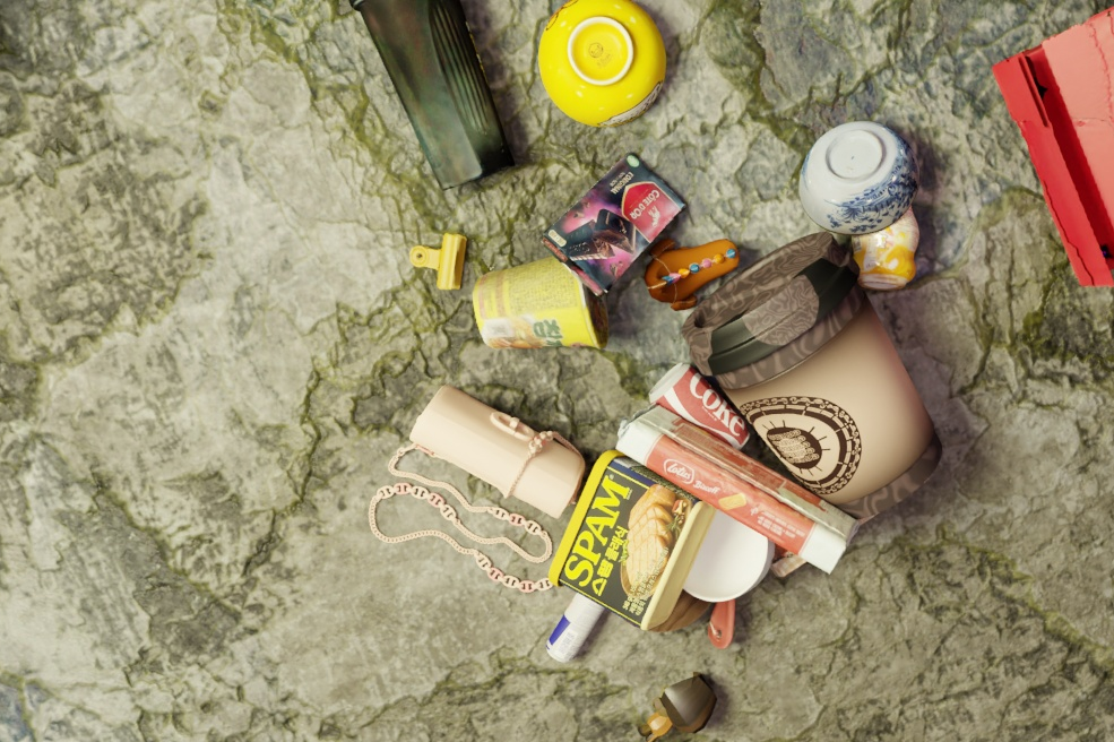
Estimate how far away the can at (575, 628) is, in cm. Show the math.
Edge pixels: (592, 600), (555, 660)
Actual span ~ 7.1 cm
Span in pixels = sqrt((592 - 555)**2 + (660 - 600)**2) = 70 px
Focal length ~ 1040 px
Distance = focal length * actual span / span in pixels = 1040 * 7.1 / 70 = 105.5 cm
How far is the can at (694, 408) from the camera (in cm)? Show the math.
Edge pixels: (653, 386), (749, 435)
Actual span ~ 10.4 cm
Span in pixels = sqrt((749 - 653)**2 + (435 - 386)**2) = 108 px
Distance = focal length * actual span / span in pixels = 1040 * 10.4 / 108 = 100.1 cm
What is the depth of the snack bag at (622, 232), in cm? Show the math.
Edge pixels: (659, 176), (570, 268)
Actual span ~ 11.6 cm
Span in pixels = sqrt((659 - 570)**2 + (268 - 176)**2) = 128 px
Distance = focal length * actual span / span in pixels = 1040 * 11.6 / 128 = 94.2 cm
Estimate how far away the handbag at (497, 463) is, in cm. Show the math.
Edge pixels: (394, 454), (561, 516)
Actual span ~ 16.7 cm
Span in pixels = sqrt((561 - 394)**2 + (516 - 454)**2) = 178 px
Distance = focal length * actual span / span in pixels = 1040 * 16.7 / 178 = 97.6 cm
